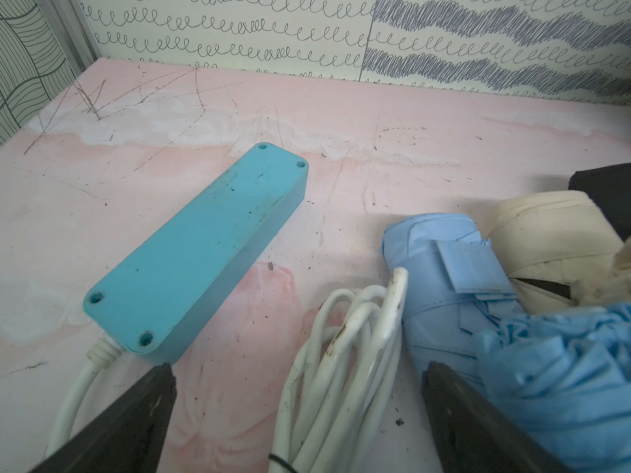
For the fingertips to be even with the blue umbrella, the arm must advance 5 centimeters.
For a straight-on approach to the power strip, shift the end effector 6 centimeters to the left and 1 centimeter up.
In the left-right direction, the blue umbrella is displaced from the claw by 8 centimeters to the right.
Along the gripper's pointing direction, the power strip lies ahead of the fingertips by 6 centimeters.
